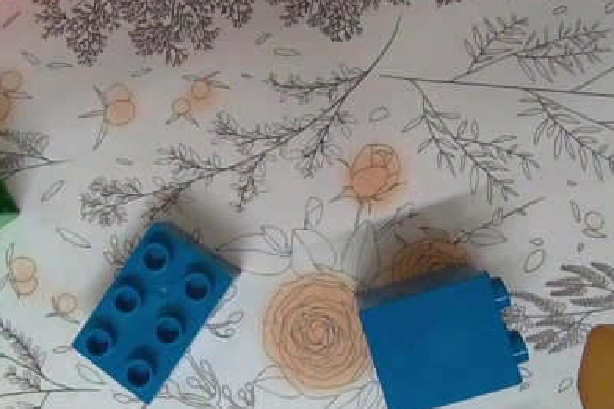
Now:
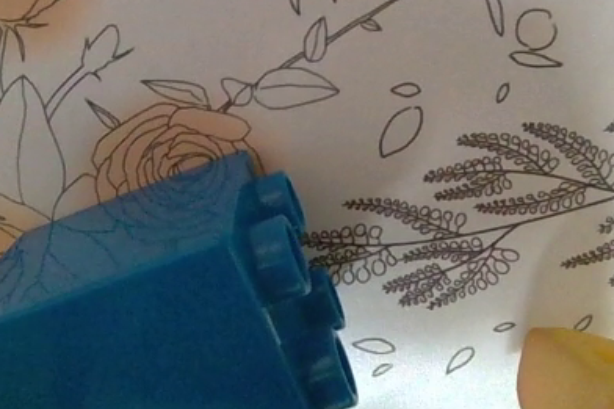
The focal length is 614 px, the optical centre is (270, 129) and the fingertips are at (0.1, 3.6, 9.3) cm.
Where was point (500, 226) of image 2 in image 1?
[582, 312]
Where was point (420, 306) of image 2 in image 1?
[544, 351]
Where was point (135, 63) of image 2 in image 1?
[418, 219]
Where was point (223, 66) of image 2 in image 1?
[456, 224]
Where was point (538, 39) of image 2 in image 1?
[595, 225]
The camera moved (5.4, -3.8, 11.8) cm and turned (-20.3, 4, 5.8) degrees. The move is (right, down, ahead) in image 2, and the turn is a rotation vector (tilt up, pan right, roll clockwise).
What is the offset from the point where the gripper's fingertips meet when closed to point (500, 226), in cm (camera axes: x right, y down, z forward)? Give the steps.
In image 1: (582, 312)
Lens distortion: small
With the camera's turn undone = (582, 312) rotated by (20.3, -4, -5.8) degrees = (526, 59)
Shift in y = 59 - 226 = -167 px
Pixels from centre = 59 - 129 = -70 px
Depth = (focal length · move down - pixels from centre · move ahead) / shift = (614 · (-3.8) - (-70) · 11.8) / (-167) = (-2333.2 - (-826)) / (-167) = -1507.2 / (-167) = 9.0 cm
Right of the camera = (x - centre x) · depth / focal length = (500 - 270) · 9.0 / 614 = 3.4 cm
Down from the camera = (y - centre y) · depth / focal length = (226 - 129) · 9.0 / 614 = 1.4 cm
From the fingertips = (right, down, depth) - fingertips = (3.4, 1.4, 9.0) - (0.1, 3.6, 9.3) = (3.3, -2.2, -0.3) cm
Between the fingers? no
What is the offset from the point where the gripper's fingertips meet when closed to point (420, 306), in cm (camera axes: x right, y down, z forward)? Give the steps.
In image 1: (544, 351)
Lens distortion: small
With the camera's turn undone = (544, 351) rotated by (20.3, -4, -5.8) degrees = (490, 98)
Shift in y = 98 - 306 = -208 px
Pixels from centre = 98 - 129 = -31 px
Depth = (focal length · move down - pixels from centre · move ahead) / shift = (614 · (-3.8) - (-31) · 11.8) / (-208) = (-2333.2 - (-365.8)) / (-208) = -1967.4 / (-208) = 9.5 cm
Right of the camera = (x - centre x) · depth / focal length = (420 - 270) · 9.5 / 614 = 2.3 cm
Down from the camera = (y - centre y) · depth / focal length = (306 - 129) · 9.5 / 614 = 2.7 cm
From the fingertips = (right, down, depth) - fingertips = (2.3, 2.7, 9.5) - (0.1, 3.6, 9.3) = (2.2, -0.9, 0.2) cm
Between the fingers? maybe
